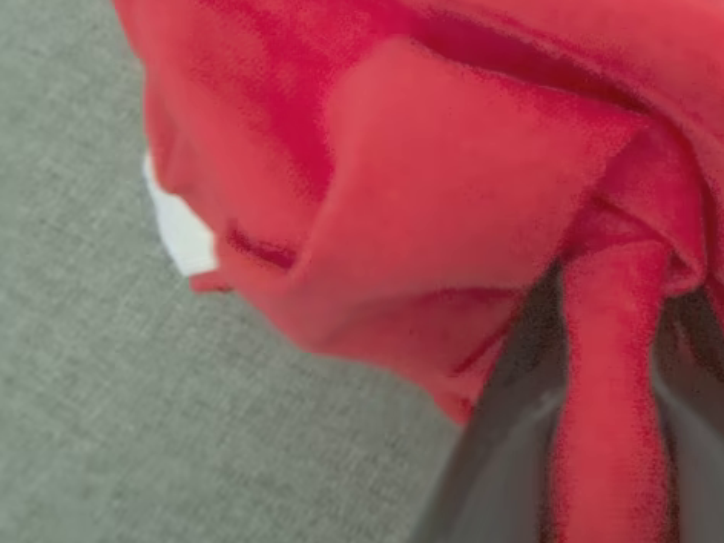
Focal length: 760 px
Distance of the spot at pixel (339, 488) from the lens? -> 128 millimeters
Estimate how far from the lens the spot at pixel (135, 428) is. -> 141 millimeters
What's the z-distance of the spot at pixel (74, 379) from the camera? -> 147 millimeters
How far does the camera sit from the spot at pixel (166, 364)? -> 145 millimeters
Tell me the distance between the spot at pixel (137, 520) and the spot at pixel (74, 379). -> 28 millimeters
How far off is the spot at pixel (49, 425) from whoever took this picture? -> 145 millimeters
